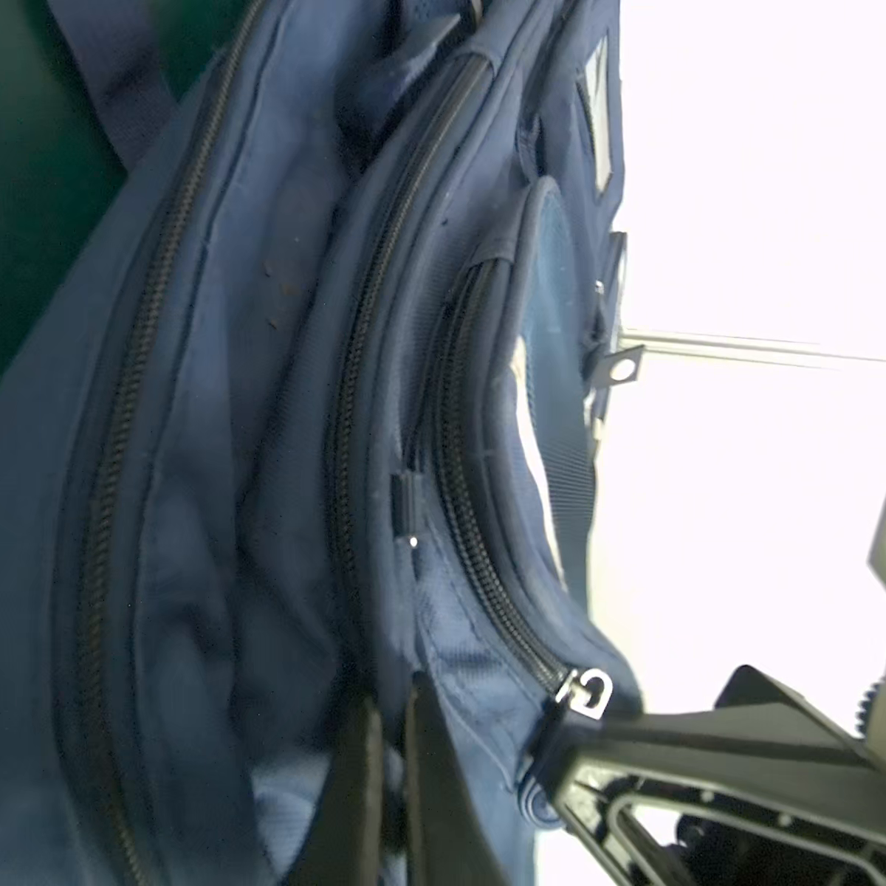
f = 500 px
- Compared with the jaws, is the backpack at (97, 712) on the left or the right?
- Left
